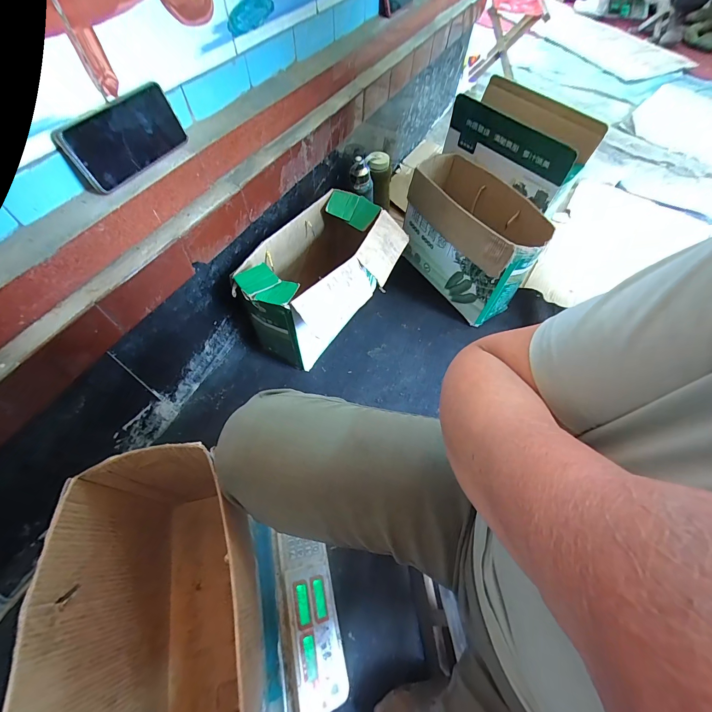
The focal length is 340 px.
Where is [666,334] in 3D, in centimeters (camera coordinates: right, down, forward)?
(15.5, -1.1, 17.0)

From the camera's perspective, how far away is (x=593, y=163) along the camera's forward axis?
52.10 inches

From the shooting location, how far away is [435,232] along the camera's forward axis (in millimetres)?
868

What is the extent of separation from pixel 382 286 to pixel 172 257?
0.409m

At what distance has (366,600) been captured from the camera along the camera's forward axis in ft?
1.996

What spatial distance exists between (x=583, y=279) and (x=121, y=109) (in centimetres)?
136.0

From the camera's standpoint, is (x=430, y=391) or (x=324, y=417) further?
(x=430, y=391)

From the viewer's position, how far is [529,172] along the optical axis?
2.786ft

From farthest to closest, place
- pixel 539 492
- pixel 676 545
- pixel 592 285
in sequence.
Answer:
pixel 592 285, pixel 539 492, pixel 676 545

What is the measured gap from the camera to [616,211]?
1.141m

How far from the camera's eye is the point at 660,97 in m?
1.606

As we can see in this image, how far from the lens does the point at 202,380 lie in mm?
783

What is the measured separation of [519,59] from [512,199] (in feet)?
4.804

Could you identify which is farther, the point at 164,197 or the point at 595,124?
the point at 595,124

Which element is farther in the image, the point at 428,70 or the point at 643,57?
the point at 643,57

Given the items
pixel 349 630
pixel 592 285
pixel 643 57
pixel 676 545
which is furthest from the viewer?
pixel 643 57

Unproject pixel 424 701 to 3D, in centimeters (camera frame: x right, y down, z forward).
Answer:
(10.2, 51.4, 50.6)

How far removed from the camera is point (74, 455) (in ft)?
1.872

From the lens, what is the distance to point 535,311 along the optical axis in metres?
0.977

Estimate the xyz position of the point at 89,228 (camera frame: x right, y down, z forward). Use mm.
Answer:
(-330, -158, 421)

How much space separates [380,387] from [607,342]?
65.7cm

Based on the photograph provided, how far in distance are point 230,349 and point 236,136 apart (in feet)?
1.484

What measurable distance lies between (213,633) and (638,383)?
64.5cm
